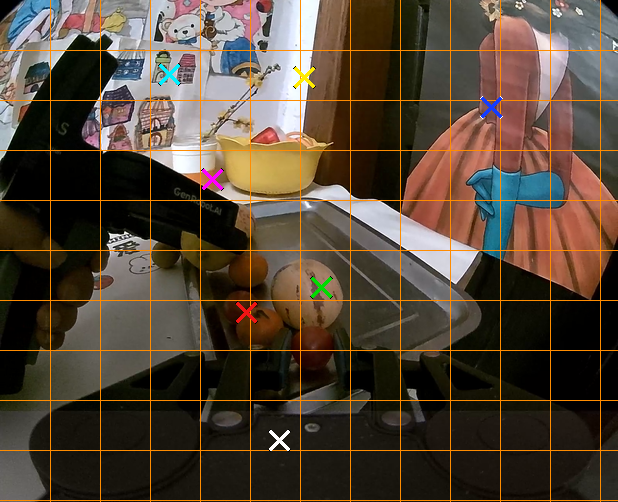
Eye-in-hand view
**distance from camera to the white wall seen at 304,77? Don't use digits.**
fifty-seven centimetres

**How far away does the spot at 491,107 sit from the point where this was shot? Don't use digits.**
fifty-one centimetres

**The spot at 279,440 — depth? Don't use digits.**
five centimetres

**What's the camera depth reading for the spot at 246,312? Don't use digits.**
eighteen centimetres

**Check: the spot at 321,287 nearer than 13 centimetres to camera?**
no

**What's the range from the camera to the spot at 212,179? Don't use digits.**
forty-eight centimetres

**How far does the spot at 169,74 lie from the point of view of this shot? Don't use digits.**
thirty-nine centimetres

